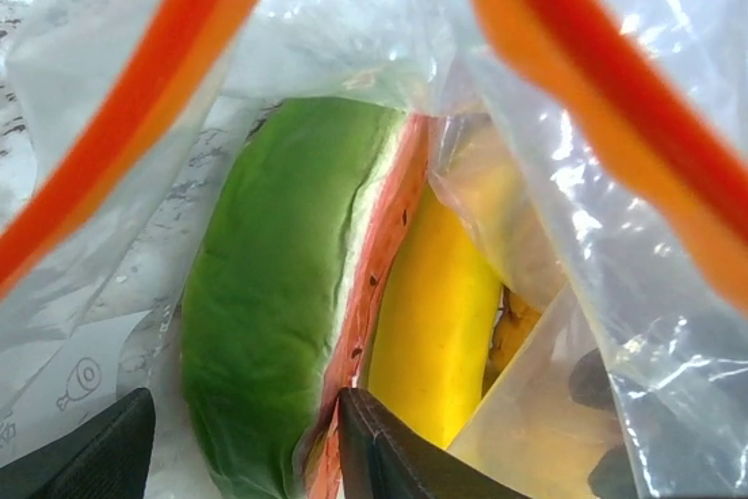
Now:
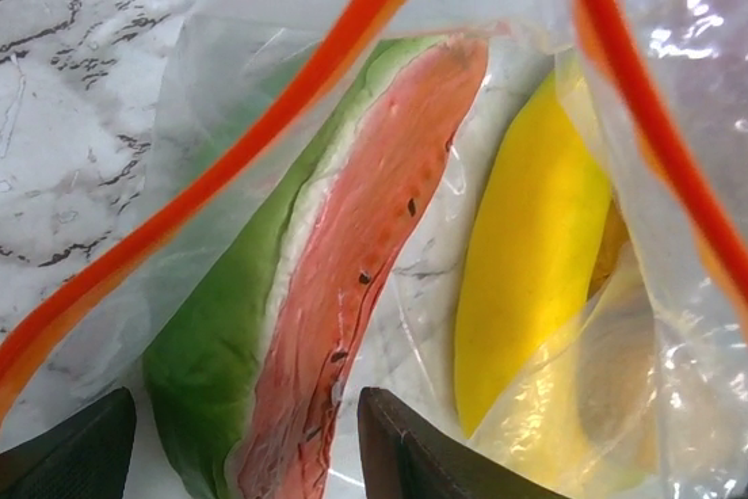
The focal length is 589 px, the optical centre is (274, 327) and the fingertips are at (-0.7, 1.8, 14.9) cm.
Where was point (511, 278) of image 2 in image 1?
[424, 334]
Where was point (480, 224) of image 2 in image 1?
[390, 290]
